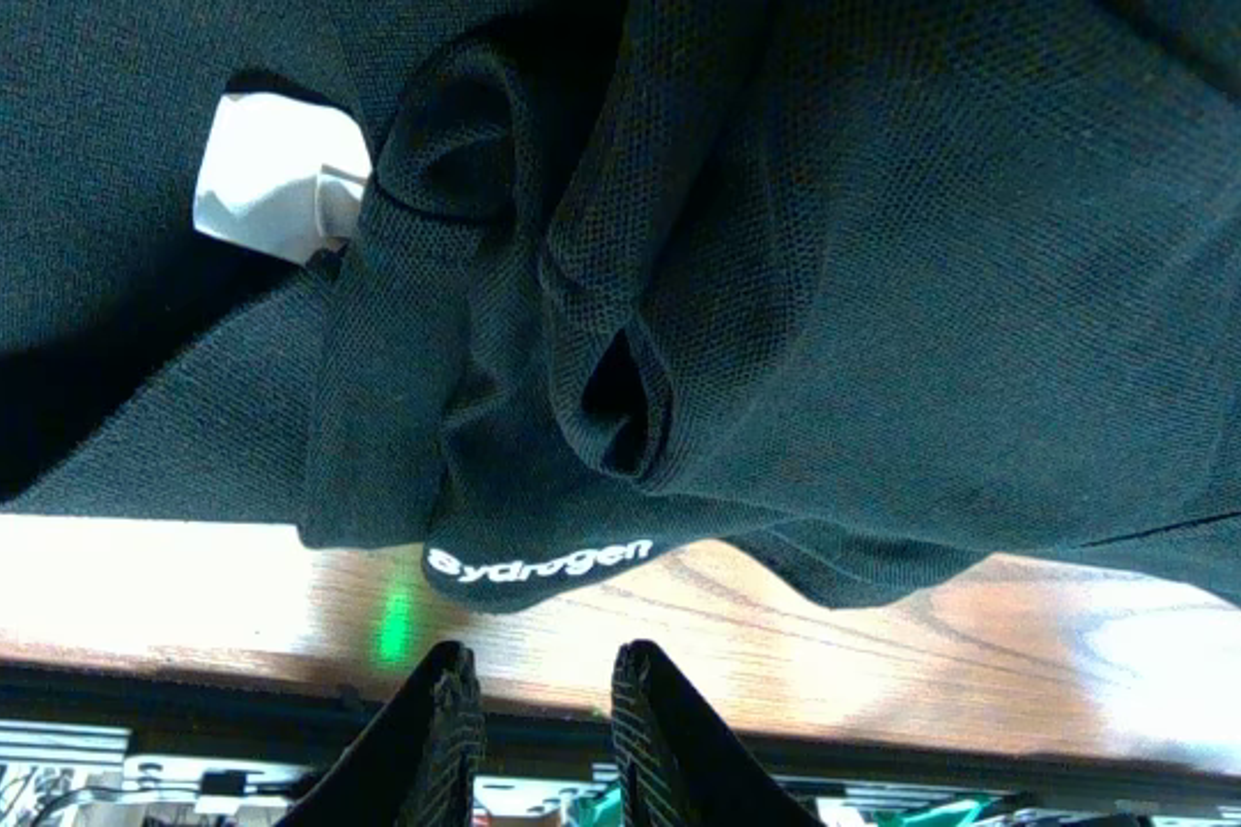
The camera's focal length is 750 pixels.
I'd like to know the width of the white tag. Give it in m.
0.025 m
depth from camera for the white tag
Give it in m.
0.123 m
